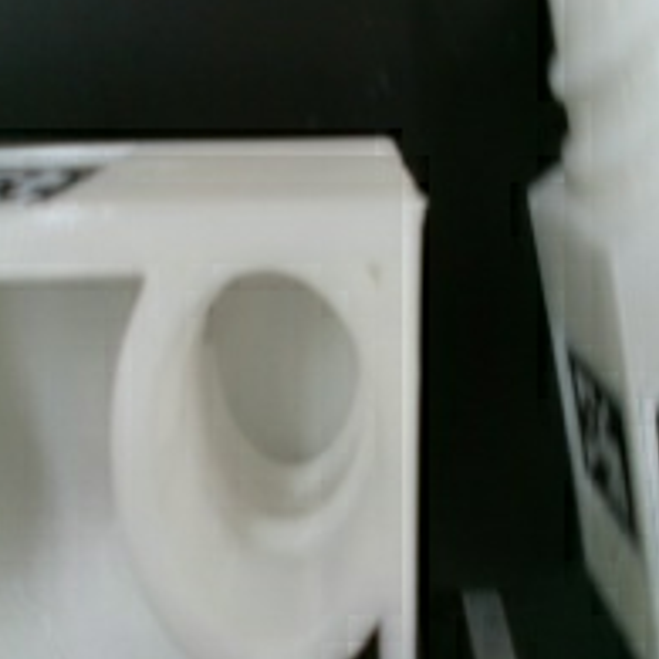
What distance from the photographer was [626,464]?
0.10 m

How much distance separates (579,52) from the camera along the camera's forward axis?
0.10 metres

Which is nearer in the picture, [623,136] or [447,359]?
[623,136]

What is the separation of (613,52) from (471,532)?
2.80 inches

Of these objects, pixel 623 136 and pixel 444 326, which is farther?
pixel 444 326

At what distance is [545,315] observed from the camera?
0.408 ft

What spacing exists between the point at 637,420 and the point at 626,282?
0.053 ft

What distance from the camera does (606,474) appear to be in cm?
11.5

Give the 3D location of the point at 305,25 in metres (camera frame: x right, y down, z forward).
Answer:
(-0.005, -0.034, 0.106)

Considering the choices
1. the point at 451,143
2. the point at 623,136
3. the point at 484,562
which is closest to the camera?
the point at 623,136

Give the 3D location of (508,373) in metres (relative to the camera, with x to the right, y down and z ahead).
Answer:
(0.043, 0.006, 0.126)

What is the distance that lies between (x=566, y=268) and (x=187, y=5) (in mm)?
81

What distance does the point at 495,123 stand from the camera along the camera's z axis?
11.4cm

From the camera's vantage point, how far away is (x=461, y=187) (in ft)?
0.38

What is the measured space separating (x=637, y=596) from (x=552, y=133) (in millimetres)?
59

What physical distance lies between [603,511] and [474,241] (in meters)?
0.05

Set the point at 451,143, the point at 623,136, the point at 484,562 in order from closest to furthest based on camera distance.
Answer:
the point at 623,136, the point at 451,143, the point at 484,562

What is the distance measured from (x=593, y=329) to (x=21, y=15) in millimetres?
113

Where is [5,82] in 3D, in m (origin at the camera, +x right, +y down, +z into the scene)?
(-0.060, -0.026, 0.101)

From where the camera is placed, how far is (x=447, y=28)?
0.11 metres

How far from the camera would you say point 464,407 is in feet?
0.41

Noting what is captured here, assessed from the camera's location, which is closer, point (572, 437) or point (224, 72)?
point (224, 72)

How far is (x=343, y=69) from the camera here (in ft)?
0.35
